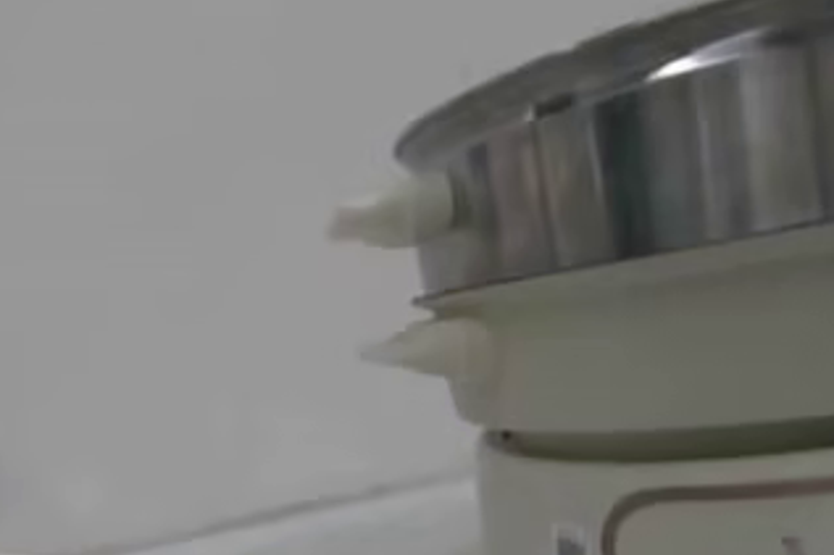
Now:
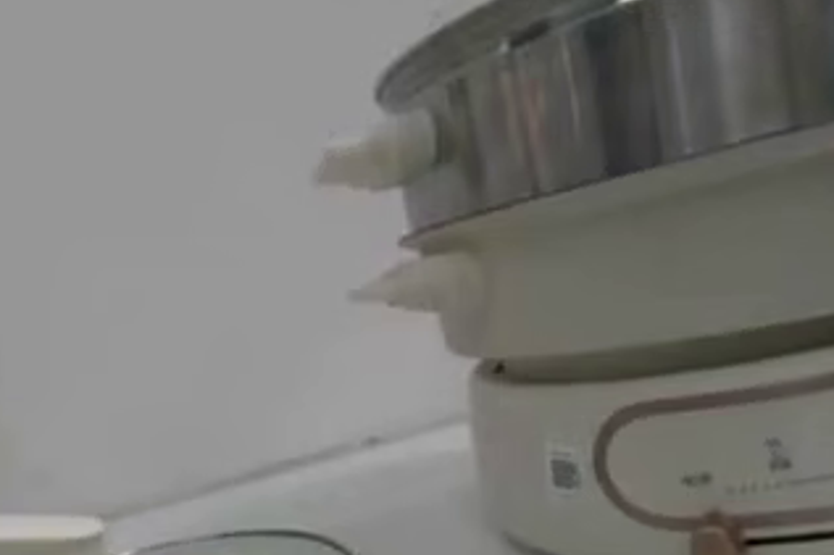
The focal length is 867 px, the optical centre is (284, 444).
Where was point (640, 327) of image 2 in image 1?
[655, 411]
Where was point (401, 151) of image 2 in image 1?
[417, 211]
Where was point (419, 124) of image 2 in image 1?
[437, 186]
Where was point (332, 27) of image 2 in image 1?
[359, 75]
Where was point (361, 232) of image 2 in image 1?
[378, 280]
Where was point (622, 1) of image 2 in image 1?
[651, 78]
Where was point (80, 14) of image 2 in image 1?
[107, 50]
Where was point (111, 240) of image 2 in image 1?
[126, 275]
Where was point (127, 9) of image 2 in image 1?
[155, 47]
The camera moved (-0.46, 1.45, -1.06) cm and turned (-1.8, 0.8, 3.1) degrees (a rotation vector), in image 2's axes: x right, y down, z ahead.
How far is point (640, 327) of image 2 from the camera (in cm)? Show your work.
Same point in image 1: (655, 411)
Lens distortion: small
With the camera's turn undone = (655, 411) rotated by (1.8, -0.8, -3.1) degrees = (638, 364)
Parallax in y = 364 - 327 = 37 px
Pixels from centre = 364 - 444 = -80 px
Depth = (focal length · move down - pixels from centre · move ahead) / parallax = (867 · 1.45 - (-80) · (-1.06)) / 37 = (1257.15 - 84.8) / 37 = 1172.35 / 37 = 31.7 cm
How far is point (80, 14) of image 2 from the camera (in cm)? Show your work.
Same point in image 1: (107, 50)
Lens distortion: small
With the camera's turn undone = (107, 50) rotated by (1.8, -0.8, -3.1) degrees = (69, 26)
Parallax in y = 26 - 14 = 12 px
Pixels from centre = 26 - 444 = -418 px
Depth = (focal length · move down - pixels from centre · move ahead) / parallax = (867 · 1.45 - (-418) · (-1.06)) / 12 = (1257.15 - 443.08) / 12 = 814.07 / 12 = 67.8 cm
